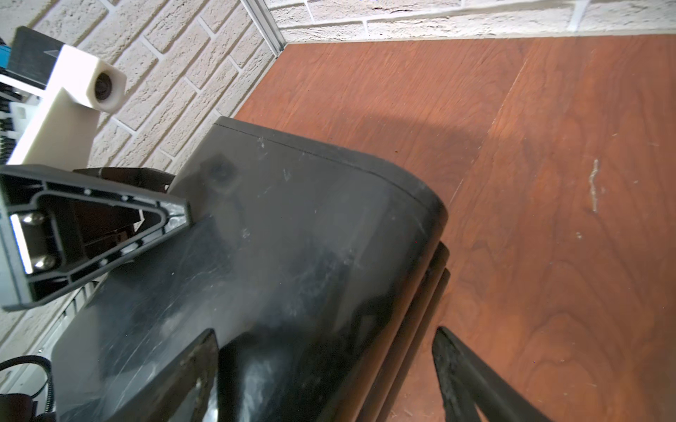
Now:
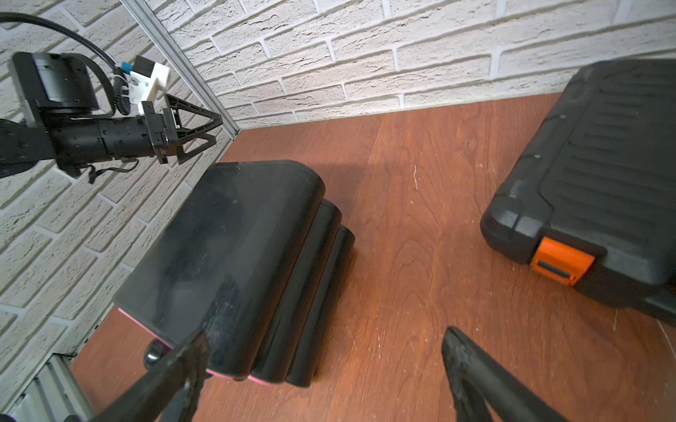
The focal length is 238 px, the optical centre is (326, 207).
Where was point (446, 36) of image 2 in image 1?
out of view
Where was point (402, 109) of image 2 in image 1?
[572, 32]
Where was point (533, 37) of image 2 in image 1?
out of view
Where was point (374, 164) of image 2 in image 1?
[501, 138]
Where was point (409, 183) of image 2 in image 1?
[577, 193]
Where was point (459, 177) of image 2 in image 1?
out of view
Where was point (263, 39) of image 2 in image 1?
out of view
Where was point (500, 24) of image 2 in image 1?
out of view
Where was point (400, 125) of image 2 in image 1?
[567, 67]
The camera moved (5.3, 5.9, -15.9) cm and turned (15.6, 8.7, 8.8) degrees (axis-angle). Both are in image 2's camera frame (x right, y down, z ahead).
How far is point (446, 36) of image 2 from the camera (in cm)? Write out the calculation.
Same point in image 1: out of view, so can't triangulate
Depth by eye ≈ 40.6 cm
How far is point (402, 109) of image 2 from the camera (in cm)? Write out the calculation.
Same point in image 1: (572, 32)
Lens distortion: small, but non-square pixels can throw off triangulation
Depth by eye ≈ 53.5 cm
